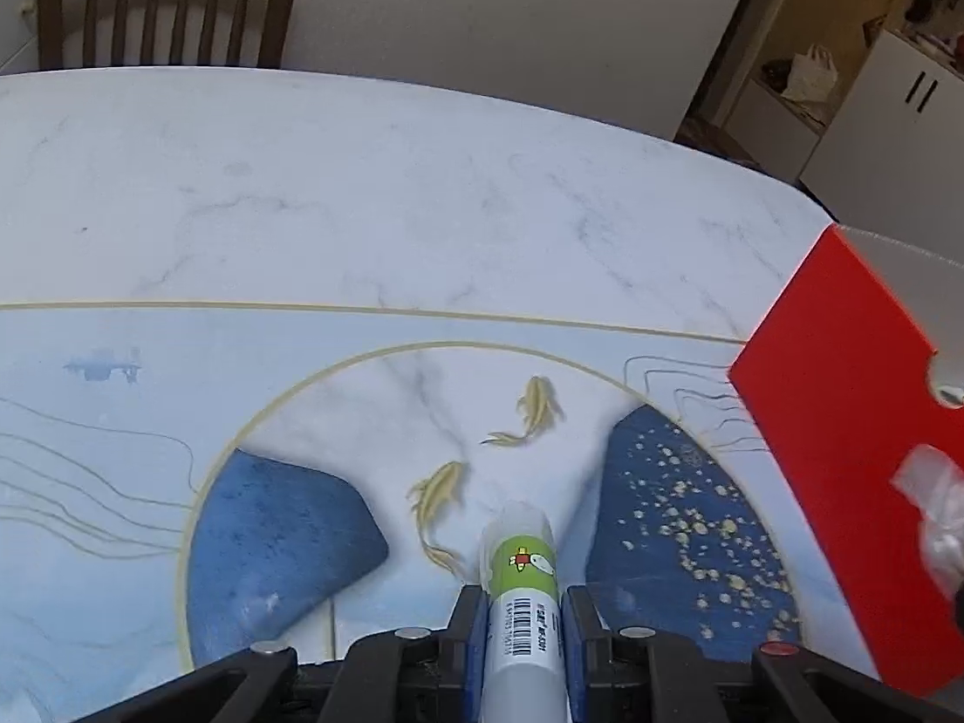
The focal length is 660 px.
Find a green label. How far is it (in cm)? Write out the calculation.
Position in the image: (522, 563)
Edge pixels: (490, 567), (554, 567)
Span in the image = 554 - 490 = 64 px
True span ≈ 1.6 cm
Depth = focal length × true span / span in the image = 660 × 1.6 / 64 = 16.5 cm
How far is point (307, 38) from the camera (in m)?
0.956
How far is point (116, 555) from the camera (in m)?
0.192
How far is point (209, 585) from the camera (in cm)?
19.8
